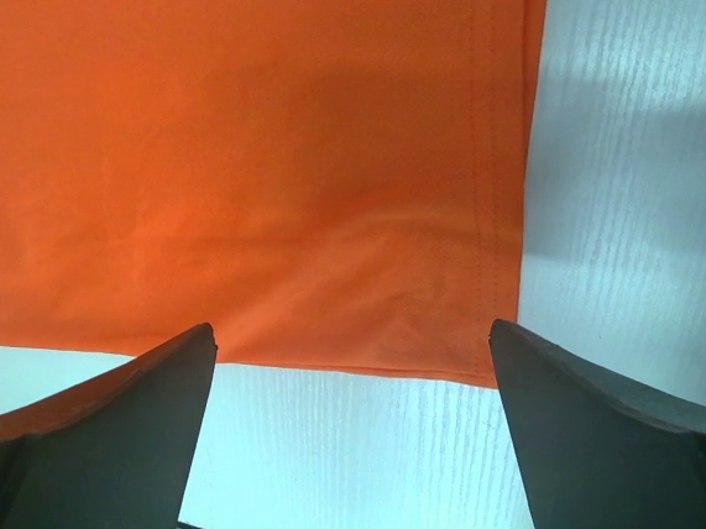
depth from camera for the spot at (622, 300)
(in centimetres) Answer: roughly 18.3 centimetres
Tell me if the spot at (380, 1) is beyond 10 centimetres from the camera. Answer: yep
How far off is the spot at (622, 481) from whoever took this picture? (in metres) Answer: roughly 0.076 metres
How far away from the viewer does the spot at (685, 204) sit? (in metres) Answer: roughly 0.165 metres
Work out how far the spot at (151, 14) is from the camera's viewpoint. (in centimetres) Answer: roughly 19.4 centimetres
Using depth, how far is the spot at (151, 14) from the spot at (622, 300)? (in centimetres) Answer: roughly 21.6 centimetres
